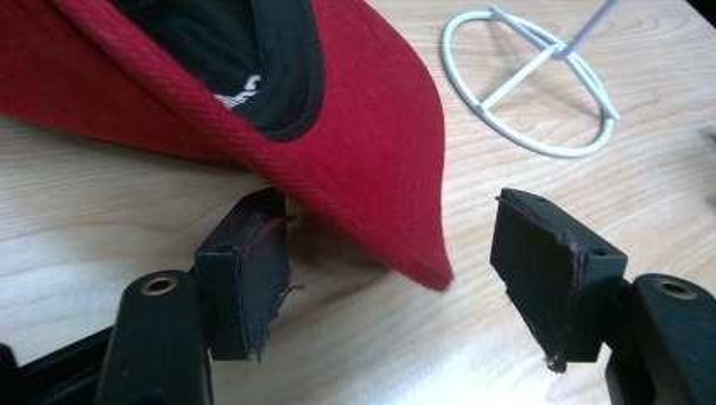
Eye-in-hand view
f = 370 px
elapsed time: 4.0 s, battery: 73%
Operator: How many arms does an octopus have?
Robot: An octopus has eight arms.
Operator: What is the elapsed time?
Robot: 4.0 s
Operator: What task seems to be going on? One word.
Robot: Grasping
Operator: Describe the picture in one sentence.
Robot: A gripper with two worn black fingers is open around the edge of a red cap on a light wood-grain surface, with a white wire ring-shaped base nearby.
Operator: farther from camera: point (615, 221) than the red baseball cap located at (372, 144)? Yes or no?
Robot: yes
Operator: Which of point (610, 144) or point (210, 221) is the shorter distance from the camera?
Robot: point (210, 221)
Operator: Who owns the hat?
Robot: The photo can't tell me who owns it.
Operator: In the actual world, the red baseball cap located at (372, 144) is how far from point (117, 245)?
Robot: 0.111 m
